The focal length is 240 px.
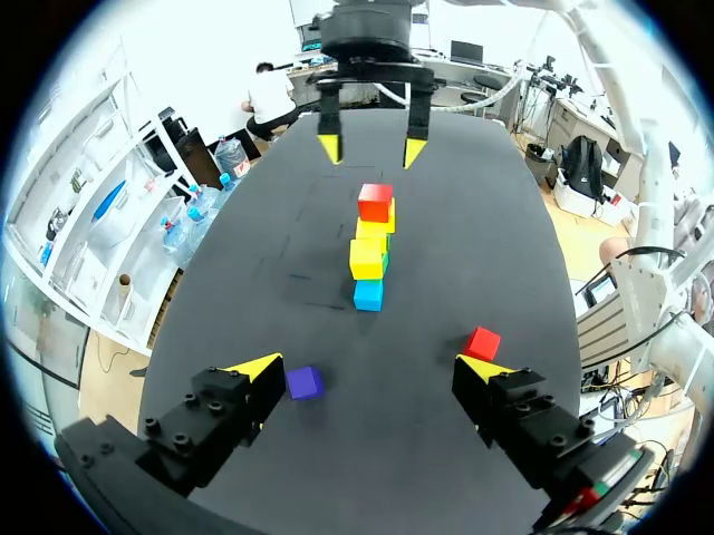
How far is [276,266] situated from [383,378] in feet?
0.73

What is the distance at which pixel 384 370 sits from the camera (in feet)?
0.82

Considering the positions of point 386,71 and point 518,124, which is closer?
point 386,71

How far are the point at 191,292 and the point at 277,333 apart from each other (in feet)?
0.67

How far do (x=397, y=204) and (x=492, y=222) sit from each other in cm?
16.4

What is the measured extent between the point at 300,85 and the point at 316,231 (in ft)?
10.92

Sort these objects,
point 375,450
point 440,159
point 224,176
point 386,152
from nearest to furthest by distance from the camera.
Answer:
point 375,450
point 440,159
point 386,152
point 224,176

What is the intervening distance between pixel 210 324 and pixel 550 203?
2043mm

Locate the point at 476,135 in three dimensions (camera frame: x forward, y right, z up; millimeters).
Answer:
(510, 297, 374)

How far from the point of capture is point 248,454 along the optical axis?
19.8 cm

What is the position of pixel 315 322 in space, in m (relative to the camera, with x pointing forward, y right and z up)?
(0.288, -0.066, -0.064)

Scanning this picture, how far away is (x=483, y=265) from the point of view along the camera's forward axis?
30.6cm

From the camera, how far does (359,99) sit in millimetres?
2565

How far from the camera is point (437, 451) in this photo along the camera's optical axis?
7.59 inches

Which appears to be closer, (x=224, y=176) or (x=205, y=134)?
(x=224, y=176)

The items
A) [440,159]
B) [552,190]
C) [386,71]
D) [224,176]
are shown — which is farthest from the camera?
[552,190]

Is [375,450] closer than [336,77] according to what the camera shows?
No

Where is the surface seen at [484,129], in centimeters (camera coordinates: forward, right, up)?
(53.1, 34.1, 41.7)

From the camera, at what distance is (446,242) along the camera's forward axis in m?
0.33

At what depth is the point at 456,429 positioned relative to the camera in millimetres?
204

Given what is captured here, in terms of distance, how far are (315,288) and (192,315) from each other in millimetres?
225

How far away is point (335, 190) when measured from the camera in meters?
0.42

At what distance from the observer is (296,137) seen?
0.58 m
